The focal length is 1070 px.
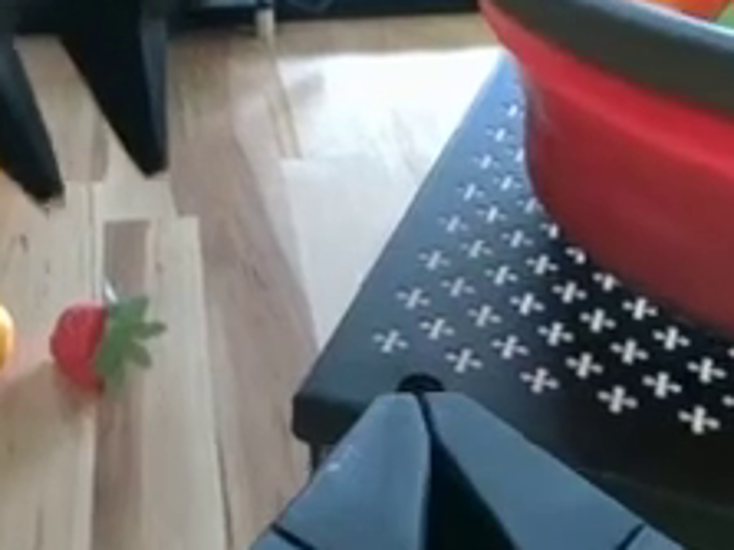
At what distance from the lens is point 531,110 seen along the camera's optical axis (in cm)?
23.6

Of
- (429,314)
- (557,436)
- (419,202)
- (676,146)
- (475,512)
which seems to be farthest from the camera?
(419,202)

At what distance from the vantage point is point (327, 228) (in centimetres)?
50.3

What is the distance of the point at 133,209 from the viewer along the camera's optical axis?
1.678 ft

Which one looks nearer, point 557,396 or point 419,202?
point 557,396

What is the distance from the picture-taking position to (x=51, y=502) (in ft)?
1.196

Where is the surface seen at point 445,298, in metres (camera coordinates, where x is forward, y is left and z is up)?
(0.241, -0.018, -0.005)

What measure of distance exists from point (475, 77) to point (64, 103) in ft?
0.790

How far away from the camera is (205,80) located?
0.623 meters

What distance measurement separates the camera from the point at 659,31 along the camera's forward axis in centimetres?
16.3

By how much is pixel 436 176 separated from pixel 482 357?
0.073 metres

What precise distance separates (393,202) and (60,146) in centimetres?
18.2

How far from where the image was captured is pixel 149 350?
430 mm

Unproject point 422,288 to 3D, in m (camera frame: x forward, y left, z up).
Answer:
(0.244, -0.013, -0.003)

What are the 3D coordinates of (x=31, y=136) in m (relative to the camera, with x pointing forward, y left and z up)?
(0.348, 0.111, 0.046)

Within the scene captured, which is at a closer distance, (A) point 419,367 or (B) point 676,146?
(B) point 676,146

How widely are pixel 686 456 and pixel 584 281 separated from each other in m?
0.055

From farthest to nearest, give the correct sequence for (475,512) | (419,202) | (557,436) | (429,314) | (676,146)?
(419,202) → (429,314) → (557,436) → (676,146) → (475,512)

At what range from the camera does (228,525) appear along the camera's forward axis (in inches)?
14.15

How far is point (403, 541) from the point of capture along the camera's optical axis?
73 millimetres

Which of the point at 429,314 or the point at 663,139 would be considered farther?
the point at 429,314

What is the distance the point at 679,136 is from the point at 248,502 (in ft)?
0.759

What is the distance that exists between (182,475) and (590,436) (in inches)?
8.04
